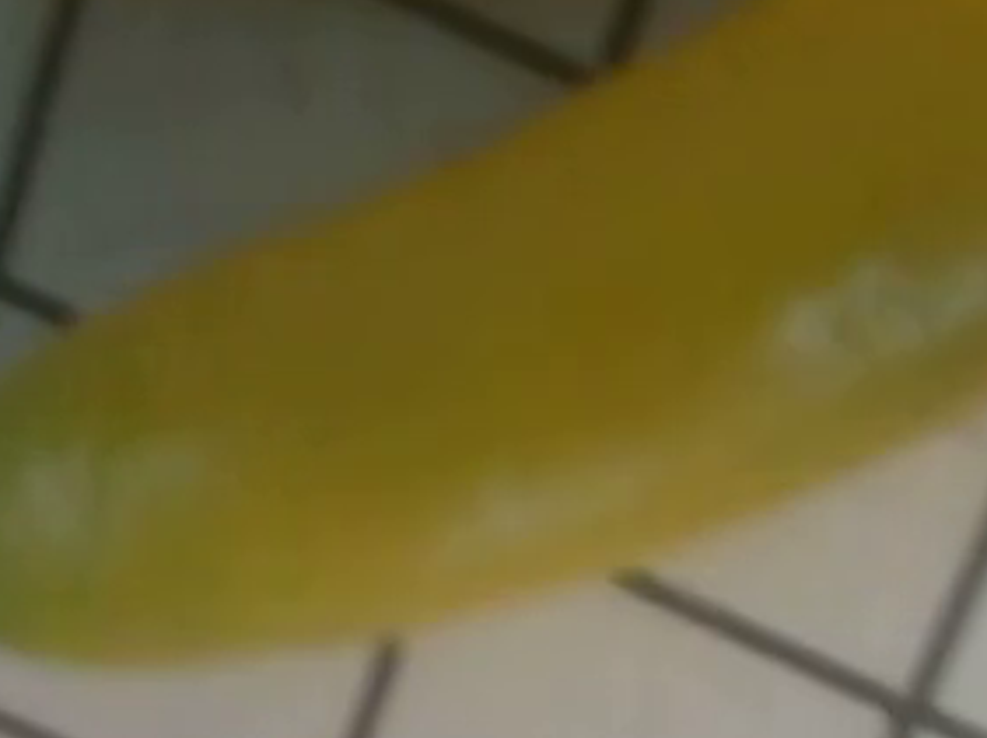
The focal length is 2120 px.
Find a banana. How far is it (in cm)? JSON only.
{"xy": [771, 253], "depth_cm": 16.2}
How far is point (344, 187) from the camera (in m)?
0.213
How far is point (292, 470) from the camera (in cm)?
17.1
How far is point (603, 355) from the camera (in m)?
0.165
